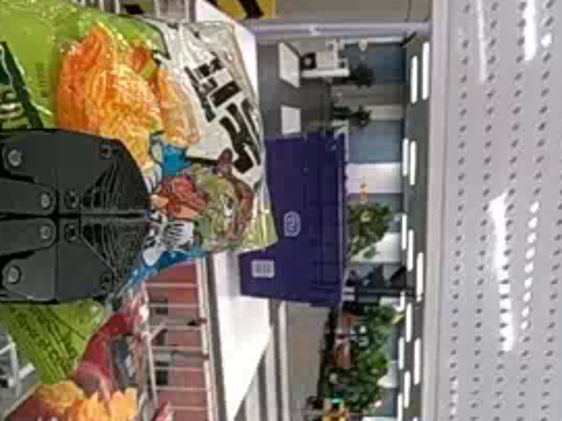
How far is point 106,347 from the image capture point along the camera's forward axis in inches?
16.51

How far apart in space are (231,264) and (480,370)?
0.96m

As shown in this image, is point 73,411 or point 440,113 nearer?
point 73,411

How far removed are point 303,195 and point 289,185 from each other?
0.05m

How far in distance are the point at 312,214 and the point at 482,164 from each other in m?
0.89

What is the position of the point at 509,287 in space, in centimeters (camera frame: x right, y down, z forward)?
(24.2, 8.1, 46.3)

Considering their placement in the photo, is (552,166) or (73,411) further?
(552,166)

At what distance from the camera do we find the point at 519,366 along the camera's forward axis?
0.47 metres

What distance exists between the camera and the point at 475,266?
463mm

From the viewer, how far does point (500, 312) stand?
46.8 cm

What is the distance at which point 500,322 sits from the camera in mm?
469

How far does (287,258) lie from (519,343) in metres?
0.93

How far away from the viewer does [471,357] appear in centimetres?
47.9

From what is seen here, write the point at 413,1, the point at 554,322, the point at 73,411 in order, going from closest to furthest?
the point at 73,411, the point at 554,322, the point at 413,1

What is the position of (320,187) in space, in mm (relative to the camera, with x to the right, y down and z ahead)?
(115, -66, 1298)

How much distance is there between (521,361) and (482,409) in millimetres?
70

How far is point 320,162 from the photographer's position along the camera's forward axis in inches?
50.45

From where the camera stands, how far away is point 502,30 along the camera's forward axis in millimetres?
419

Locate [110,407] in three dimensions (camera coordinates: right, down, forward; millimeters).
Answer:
(-149, 174, 398)

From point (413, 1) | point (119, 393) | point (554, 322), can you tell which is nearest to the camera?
point (119, 393)

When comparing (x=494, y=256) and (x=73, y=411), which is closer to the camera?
(x=73, y=411)

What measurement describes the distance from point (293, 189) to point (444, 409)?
89.0cm

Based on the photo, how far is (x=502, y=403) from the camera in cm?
48.3
